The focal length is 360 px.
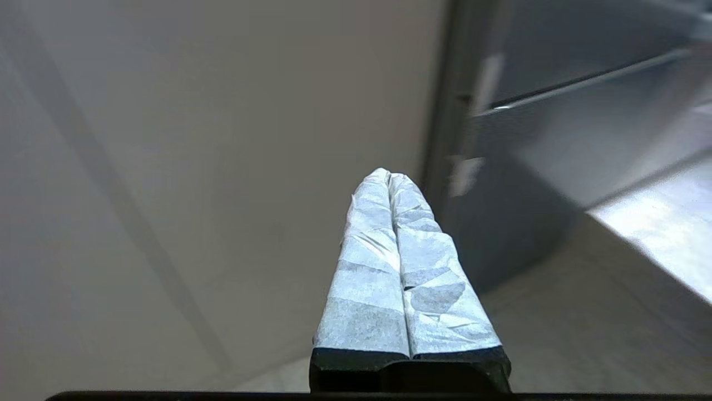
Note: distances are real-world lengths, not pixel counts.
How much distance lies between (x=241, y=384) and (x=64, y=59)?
0.879 meters

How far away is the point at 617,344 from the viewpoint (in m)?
1.101

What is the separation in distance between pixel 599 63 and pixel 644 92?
219 mm

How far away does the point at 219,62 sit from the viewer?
405mm

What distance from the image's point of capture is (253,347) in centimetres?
86.4

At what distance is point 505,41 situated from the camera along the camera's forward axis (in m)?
0.482

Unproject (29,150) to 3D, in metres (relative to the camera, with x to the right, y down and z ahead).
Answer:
(-0.343, -0.055, 0.378)

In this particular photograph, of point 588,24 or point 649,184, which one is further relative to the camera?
point 649,184

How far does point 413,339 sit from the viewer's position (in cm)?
7.7

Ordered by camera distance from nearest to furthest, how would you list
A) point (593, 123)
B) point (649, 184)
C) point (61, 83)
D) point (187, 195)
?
1. point (61, 83)
2. point (187, 195)
3. point (593, 123)
4. point (649, 184)

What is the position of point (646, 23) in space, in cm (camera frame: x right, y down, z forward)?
(46.3, -28.5, 57.8)

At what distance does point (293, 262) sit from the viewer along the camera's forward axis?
70.5cm

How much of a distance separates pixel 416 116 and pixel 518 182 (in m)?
0.294

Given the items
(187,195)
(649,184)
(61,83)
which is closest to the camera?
(61,83)

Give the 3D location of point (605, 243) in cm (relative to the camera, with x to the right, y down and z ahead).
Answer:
(92.6, 15.2, 134.4)

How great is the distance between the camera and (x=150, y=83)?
0.387 meters

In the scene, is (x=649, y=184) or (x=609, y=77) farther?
(x=649, y=184)

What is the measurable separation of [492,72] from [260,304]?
60.7 centimetres

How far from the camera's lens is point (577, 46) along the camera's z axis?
54.2cm

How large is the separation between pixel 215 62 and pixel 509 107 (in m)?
0.434

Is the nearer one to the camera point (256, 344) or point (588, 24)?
point (588, 24)

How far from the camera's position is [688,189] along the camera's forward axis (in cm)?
154.6

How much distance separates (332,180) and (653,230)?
143.0 centimetres
